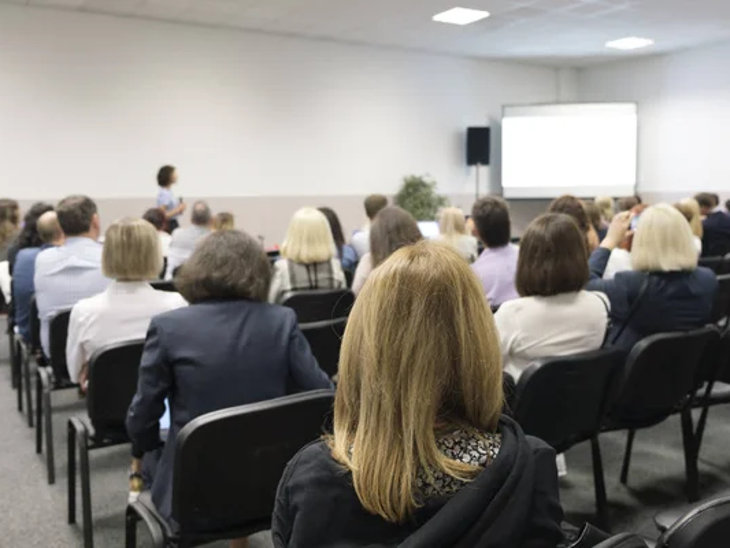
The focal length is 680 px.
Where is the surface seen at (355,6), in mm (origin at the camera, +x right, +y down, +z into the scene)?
(-112, -3155, 8042)

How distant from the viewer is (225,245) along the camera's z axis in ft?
6.99

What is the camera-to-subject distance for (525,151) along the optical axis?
11702 mm

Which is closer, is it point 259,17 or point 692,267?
point 692,267

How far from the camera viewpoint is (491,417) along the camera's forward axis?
40.6 inches

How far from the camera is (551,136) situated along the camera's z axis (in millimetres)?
11578

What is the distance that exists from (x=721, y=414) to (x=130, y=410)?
139 inches

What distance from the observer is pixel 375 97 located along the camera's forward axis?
10.6 metres

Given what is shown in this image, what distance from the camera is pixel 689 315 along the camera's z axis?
309cm

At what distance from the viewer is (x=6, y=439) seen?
388 centimetres

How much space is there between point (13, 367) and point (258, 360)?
353 cm

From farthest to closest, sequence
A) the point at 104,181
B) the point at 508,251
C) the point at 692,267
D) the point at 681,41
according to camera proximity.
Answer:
1. the point at 681,41
2. the point at 104,181
3. the point at 508,251
4. the point at 692,267

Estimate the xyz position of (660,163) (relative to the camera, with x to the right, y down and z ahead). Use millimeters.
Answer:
(5069, -1889, 11612)

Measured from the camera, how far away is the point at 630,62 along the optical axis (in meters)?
12.0

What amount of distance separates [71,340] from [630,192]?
10.7 metres

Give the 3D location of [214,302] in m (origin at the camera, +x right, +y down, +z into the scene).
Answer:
(-0.45, 0.08, 2.06)

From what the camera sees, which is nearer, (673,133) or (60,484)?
(60,484)

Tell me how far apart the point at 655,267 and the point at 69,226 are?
2936 mm

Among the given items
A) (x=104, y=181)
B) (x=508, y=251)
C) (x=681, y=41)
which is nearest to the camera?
(x=508, y=251)

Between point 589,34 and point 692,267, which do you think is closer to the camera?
point 692,267

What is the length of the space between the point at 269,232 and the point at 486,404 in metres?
8.98

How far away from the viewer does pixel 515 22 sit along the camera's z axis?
8979 mm

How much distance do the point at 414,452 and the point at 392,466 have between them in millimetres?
40
